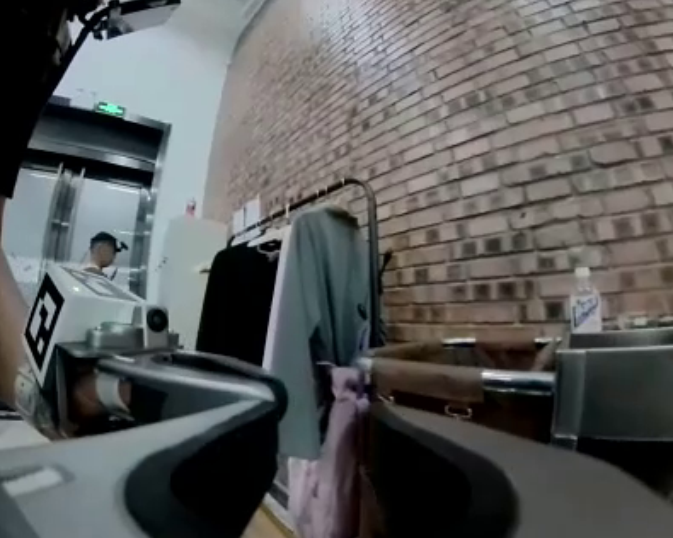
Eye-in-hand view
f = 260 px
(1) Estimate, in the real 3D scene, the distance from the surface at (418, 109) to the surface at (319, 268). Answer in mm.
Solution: Approx. 727 millimeters.
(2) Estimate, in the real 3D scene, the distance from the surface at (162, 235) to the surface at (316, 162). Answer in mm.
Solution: Approx. 2173 millimeters.
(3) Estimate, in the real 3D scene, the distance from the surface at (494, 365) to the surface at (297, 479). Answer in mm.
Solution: Approx. 614 millimeters.
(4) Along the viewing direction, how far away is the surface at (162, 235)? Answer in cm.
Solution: Approx. 248 centimeters.
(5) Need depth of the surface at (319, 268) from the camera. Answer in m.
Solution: Approx. 0.61 meters.
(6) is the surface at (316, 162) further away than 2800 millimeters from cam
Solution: No.
